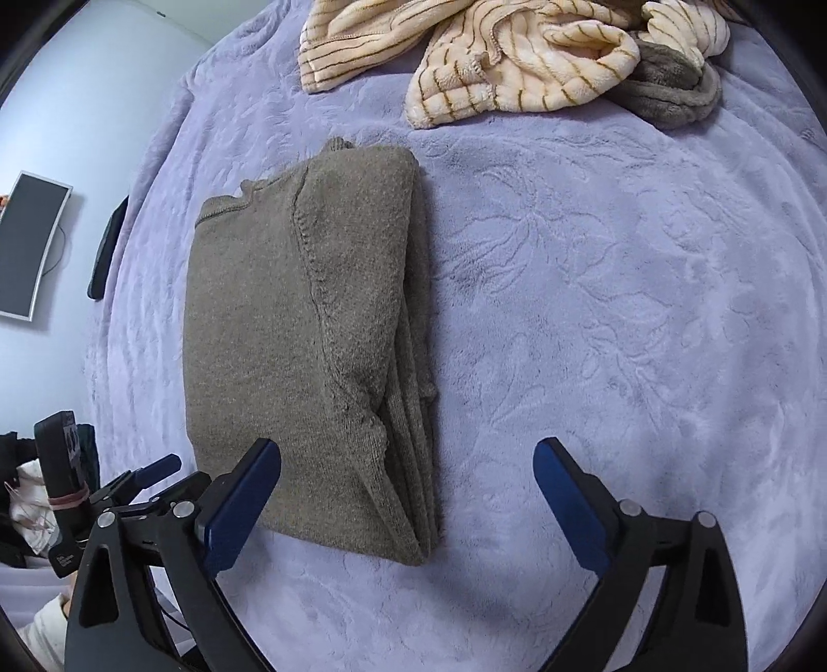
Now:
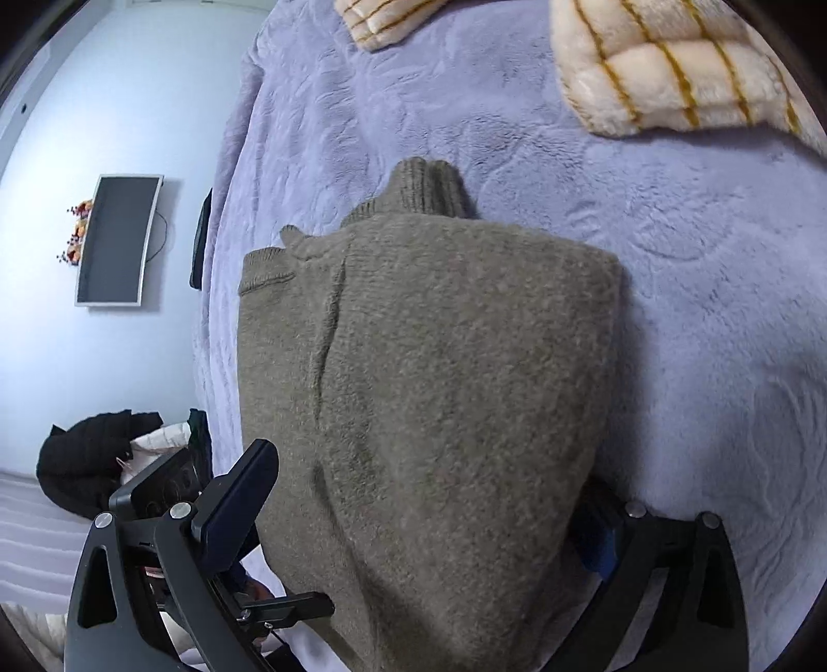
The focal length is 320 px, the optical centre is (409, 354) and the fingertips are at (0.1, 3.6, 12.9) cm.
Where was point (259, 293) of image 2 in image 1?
[222, 215]
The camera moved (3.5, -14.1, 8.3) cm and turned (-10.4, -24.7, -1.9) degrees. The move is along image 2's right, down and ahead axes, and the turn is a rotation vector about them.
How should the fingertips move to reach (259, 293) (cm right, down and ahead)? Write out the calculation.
Same point in image 1: (222, 215)
Lens distortion: too large to triangulate
Depth by eye ~ 16.6 cm
Right of the camera ~ -8.6 cm
Down from the camera ~ -3.5 cm
From the fingertips = (right, down, depth) - fingertips = (-8.6, -3.5, 16.6) - (0.1, 3.6, 12.9) = (-8.7, -7.1, 3.7) cm
Is that point where the fingertips would close? no
